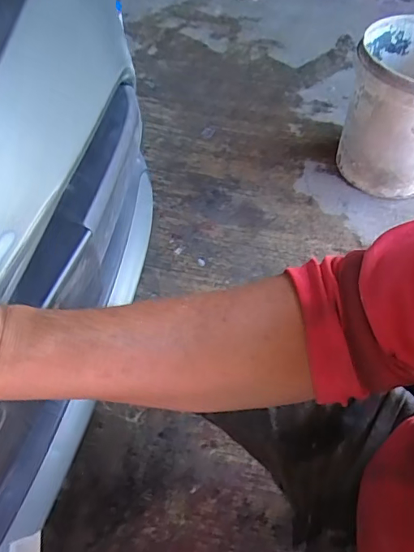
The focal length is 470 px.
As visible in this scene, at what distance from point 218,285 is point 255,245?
13.8cm

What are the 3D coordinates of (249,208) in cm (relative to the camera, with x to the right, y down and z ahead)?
(10.3, -16.4, 112.5)

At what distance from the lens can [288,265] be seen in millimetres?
1038

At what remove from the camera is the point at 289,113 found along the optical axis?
1351mm

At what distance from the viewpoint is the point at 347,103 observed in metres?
1.36

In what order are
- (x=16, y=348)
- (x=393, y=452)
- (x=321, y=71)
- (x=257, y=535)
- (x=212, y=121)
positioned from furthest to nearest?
1. (x=321, y=71)
2. (x=212, y=121)
3. (x=257, y=535)
4. (x=393, y=452)
5. (x=16, y=348)

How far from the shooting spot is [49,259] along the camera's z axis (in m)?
0.44

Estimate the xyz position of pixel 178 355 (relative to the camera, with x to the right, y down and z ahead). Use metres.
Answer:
(-0.016, 0.046, 0.273)

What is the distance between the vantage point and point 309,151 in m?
1.25

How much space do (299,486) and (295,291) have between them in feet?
1.06

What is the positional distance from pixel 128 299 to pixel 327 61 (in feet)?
3.55

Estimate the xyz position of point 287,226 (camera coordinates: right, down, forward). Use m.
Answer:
(0.191, -0.116, 1.100)

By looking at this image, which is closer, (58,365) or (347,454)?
(58,365)

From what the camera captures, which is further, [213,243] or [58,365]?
[213,243]

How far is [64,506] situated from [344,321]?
2.213ft

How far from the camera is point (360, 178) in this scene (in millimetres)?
1132

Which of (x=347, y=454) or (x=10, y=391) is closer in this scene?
(x=10, y=391)

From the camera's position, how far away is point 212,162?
122.6 cm

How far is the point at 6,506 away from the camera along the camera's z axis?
21.11 inches

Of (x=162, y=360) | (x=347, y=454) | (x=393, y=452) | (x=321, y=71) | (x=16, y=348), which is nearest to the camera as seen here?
(x=16, y=348)

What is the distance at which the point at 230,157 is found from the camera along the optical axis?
1.23 metres

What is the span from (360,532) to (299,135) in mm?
1088

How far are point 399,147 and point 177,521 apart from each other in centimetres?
86.0
